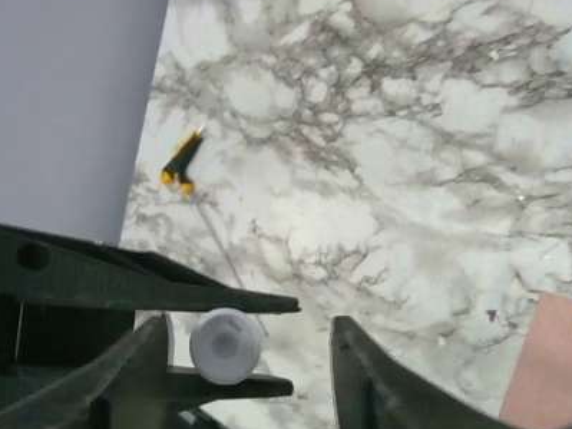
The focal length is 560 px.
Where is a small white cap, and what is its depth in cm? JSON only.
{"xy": [227, 342], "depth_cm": 15.0}
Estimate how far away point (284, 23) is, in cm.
58.1
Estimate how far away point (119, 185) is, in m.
0.804
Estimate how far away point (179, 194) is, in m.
0.687
